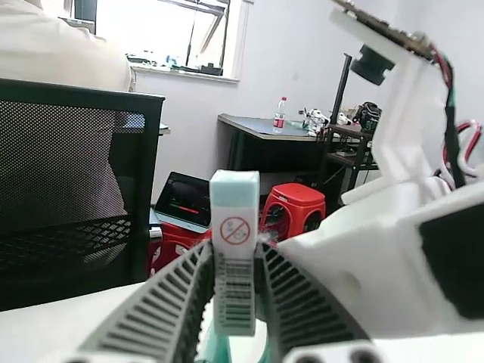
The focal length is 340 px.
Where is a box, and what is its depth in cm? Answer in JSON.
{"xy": [234, 280], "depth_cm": 13.0}
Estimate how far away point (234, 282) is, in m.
0.13
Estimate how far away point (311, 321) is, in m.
0.09
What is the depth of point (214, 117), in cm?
252.2
